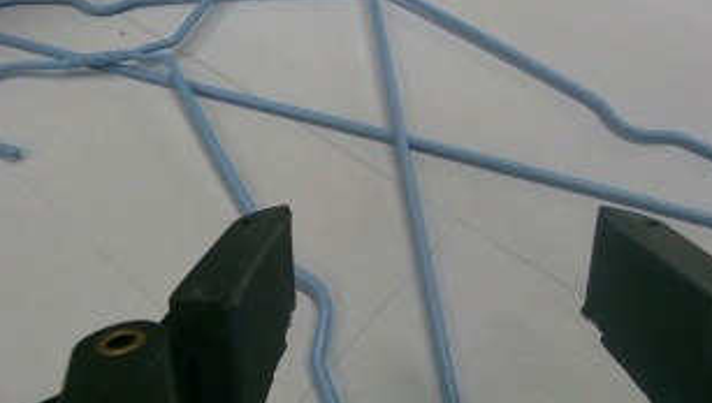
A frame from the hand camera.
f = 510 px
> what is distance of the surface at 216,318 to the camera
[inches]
The surface at 216,318 sits about 2.7 inches away.
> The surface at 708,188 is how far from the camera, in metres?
Around 0.187 metres.
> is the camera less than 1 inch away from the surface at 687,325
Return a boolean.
false
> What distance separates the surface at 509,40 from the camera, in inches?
Close to 9.8 inches.
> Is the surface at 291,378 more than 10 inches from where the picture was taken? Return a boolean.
false
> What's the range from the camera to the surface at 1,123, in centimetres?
23.6 centimetres, roughly.
